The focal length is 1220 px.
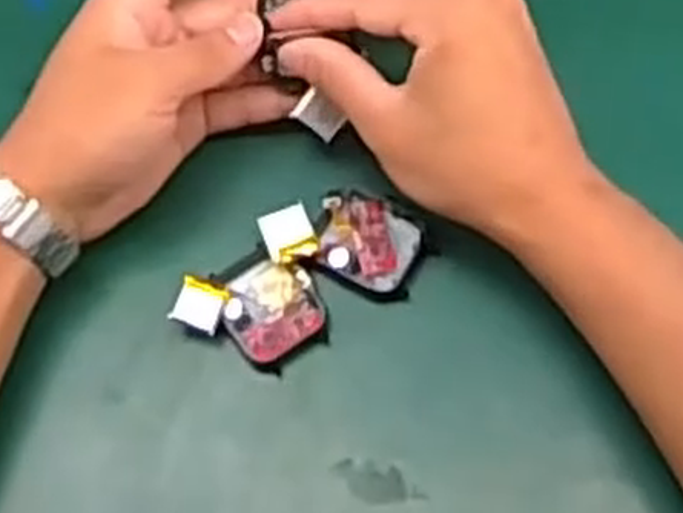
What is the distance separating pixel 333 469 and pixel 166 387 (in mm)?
73

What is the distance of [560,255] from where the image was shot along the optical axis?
0.427 m

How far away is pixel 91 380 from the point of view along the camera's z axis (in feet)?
1.563

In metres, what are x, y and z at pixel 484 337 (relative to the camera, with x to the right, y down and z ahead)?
(0.056, 0.032, 0.479)

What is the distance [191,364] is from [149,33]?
0.129 m

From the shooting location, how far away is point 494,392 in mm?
473

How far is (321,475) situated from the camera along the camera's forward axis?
1.537 feet

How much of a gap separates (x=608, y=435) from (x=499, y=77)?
5.63 inches

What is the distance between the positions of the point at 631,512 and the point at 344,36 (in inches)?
8.19

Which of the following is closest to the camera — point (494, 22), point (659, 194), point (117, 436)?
point (494, 22)

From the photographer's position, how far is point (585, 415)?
46.8cm

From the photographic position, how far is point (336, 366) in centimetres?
48.1

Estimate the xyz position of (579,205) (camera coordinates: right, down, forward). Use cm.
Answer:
(8.4, -1.8, 43.0)

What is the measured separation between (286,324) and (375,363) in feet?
0.125

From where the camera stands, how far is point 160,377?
0.479 meters

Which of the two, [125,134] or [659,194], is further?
[659,194]

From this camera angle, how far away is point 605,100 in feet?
1.756

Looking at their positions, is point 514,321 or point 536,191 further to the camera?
point 514,321

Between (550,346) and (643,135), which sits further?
(643,135)

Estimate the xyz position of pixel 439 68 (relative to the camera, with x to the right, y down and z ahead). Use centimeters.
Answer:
(3.4, -6.6, 42.7)

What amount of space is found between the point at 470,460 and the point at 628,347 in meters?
0.081

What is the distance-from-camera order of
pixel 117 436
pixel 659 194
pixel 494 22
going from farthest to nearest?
pixel 659 194 > pixel 117 436 > pixel 494 22

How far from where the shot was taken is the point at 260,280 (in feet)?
1.599
